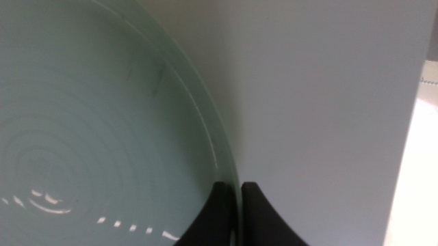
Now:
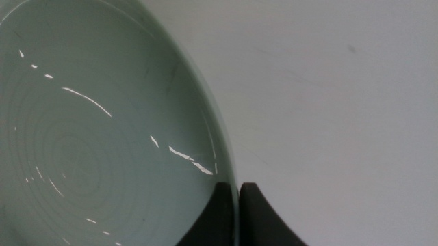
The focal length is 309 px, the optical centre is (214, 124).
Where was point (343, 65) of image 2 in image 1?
out of view
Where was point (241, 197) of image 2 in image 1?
on the gripper
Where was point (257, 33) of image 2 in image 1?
out of view
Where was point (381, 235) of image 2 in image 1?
out of view
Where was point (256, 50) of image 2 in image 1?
out of view
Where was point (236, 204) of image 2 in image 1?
on the gripper
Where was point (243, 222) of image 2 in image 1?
on the gripper
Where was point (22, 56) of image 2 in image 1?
out of view
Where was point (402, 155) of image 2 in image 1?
out of view
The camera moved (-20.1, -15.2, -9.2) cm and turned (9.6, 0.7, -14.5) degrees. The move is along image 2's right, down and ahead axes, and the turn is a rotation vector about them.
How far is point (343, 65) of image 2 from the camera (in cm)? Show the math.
Match in image 1: out of view, so can't triangulate
Depth ≈ 22.9 cm
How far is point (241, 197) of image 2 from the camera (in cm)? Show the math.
Match in image 1: it moves with the camera, so can't triangulate
Depth ≈ 10.3 cm
